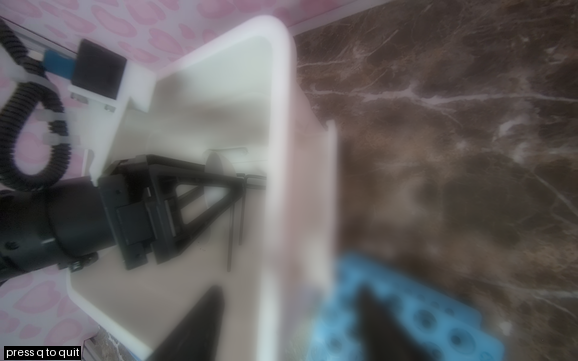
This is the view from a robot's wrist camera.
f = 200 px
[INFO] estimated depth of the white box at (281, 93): 0.12 meters.
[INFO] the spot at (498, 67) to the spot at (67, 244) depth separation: 0.06 meters.
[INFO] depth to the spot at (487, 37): 0.21 meters.
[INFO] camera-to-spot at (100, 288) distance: 0.23 meters.
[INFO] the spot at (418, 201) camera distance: 0.22 meters.
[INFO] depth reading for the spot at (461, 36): 0.22 meters.
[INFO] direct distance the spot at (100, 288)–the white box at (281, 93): 0.29 meters.
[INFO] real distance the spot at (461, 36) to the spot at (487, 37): 0.02 meters.
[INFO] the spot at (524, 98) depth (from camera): 0.19 meters.
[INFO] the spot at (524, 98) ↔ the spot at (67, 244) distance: 0.40 meters.
